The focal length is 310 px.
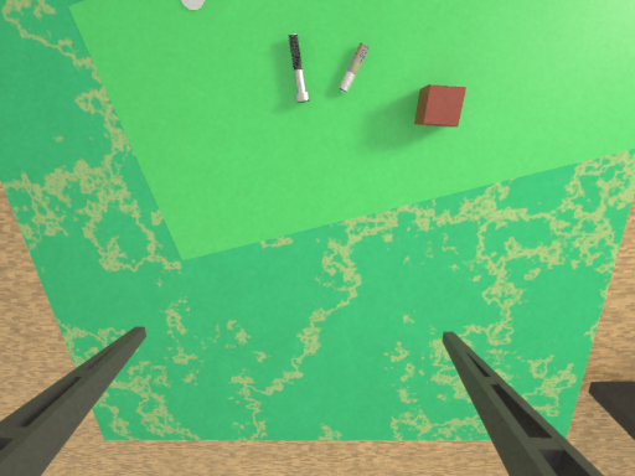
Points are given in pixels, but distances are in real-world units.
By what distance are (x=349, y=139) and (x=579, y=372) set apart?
1.454ft

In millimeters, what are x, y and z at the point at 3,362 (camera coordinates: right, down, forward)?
(-1510, 599, 1482)

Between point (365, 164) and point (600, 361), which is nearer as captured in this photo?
point (365, 164)

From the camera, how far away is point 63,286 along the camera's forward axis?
1.365ft

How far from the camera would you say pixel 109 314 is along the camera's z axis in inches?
16.82

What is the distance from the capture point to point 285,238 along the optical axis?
37.7cm

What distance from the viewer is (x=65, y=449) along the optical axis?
5.468 ft

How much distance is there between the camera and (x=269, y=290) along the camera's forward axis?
40.2 centimetres

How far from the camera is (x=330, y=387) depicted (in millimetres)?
451

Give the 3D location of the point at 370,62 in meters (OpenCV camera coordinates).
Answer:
(0.053, -0.176, 0.309)

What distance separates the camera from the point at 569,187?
341 millimetres

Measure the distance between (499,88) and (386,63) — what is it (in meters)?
0.117

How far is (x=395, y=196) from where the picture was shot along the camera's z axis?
0.353 meters

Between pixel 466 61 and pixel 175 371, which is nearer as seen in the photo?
pixel 466 61

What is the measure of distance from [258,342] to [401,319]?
0.650 ft

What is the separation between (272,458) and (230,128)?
5.912 ft

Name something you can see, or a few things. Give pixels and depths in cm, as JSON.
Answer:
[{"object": "cube", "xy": [439, 105], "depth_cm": 28.8}, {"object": "bolt", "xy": [298, 70], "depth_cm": 30.4}, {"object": "battery", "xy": [354, 67], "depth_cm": 30.2}]

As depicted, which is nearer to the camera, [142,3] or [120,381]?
[142,3]
